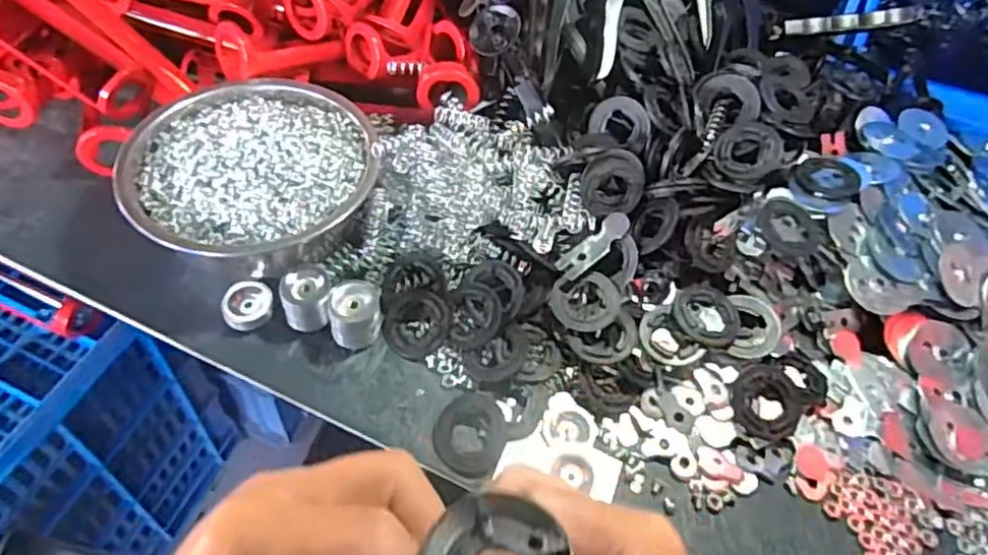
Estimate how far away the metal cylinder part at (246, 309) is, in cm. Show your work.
Edges: (220, 306), (273, 306)
Physical size ≈ 3.9 cm
Size in pixels = 273 - 220 = 53 px
Focal length ≈ 660 px
Distance = focal length * physical size / size in pixels = 660 * 3.9 / 53 = 48.6 cm
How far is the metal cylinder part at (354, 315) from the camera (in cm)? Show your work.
Edges: (355, 280), (355, 351)
Physical size ≈ 5.1 cm
Size in pixels = 351 - 280 = 71 px
Distance = focal length * physical size / size in pixels = 660 * 5.1 / 71 = 47.4 cm
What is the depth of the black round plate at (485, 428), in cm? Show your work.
Edges: (472, 392), (472, 479)
Physical size ≈ 5.8 cm
Size in pixels = 479 - 392 = 87 px
Distance = focal length * physical size / size in pixels = 660 * 5.8 / 87 = 44.0 cm
